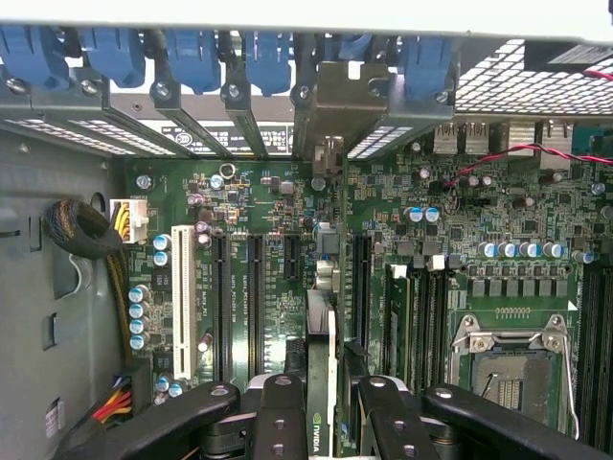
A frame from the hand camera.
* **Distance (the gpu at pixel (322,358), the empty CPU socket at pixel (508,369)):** 16.0 cm
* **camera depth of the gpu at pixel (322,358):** 13.1 cm
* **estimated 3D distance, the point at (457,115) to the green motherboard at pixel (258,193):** 11.4 cm
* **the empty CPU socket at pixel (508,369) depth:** 23.0 cm
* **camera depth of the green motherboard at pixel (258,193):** 21.9 cm
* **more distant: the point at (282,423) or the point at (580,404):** the point at (580,404)
